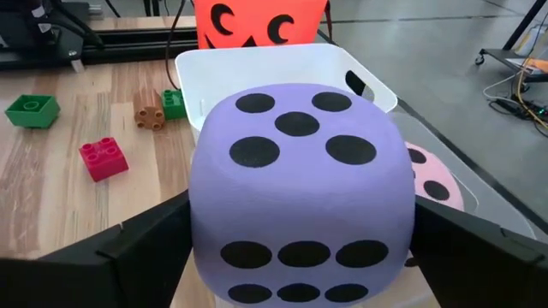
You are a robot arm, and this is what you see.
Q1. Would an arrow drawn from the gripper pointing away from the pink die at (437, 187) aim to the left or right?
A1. left

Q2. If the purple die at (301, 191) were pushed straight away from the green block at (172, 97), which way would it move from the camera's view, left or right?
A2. right

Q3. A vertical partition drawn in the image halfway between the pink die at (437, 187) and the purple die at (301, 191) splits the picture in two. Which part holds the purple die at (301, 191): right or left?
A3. left

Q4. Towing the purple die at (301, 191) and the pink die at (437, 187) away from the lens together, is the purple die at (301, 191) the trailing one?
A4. yes

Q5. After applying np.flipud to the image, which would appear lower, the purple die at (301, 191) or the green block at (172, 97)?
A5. the green block

